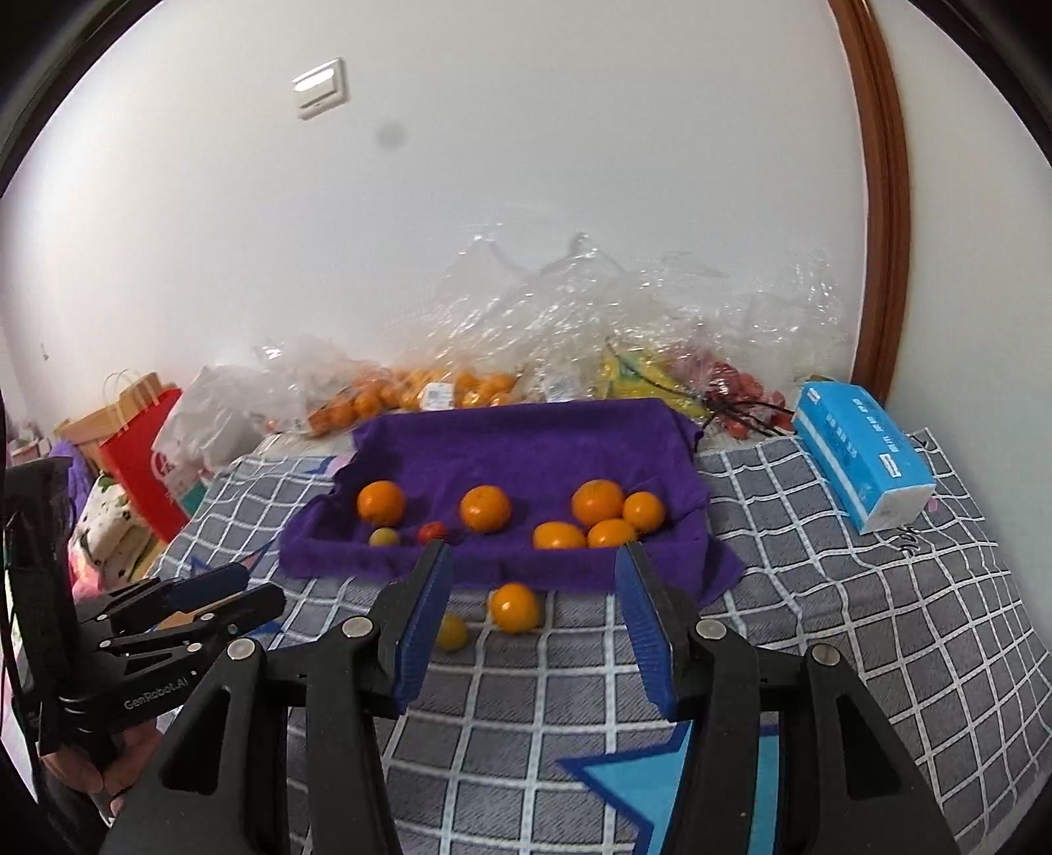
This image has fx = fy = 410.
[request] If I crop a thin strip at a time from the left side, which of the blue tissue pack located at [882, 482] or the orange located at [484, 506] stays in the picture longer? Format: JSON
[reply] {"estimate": "the blue tissue pack"}
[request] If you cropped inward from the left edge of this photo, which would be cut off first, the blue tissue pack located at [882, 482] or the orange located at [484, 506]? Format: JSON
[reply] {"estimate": "the orange"}
